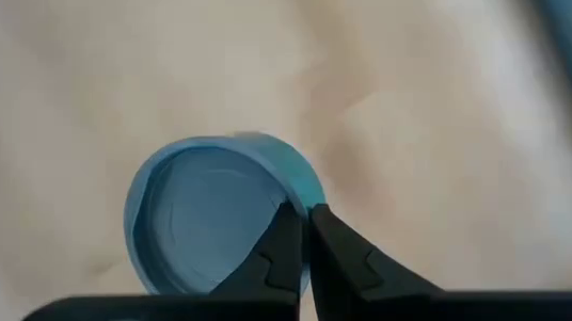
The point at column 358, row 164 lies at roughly 305 millimetres from the camera.
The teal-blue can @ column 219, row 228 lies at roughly 117 millimetres from the camera.
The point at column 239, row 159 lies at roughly 113 millimetres from the camera.
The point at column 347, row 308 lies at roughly 70 millimetres from the camera.
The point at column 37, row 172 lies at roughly 237 millimetres from the camera.
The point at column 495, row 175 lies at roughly 346 millimetres from the camera.
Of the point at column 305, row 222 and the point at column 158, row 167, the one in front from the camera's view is the point at column 305, row 222.
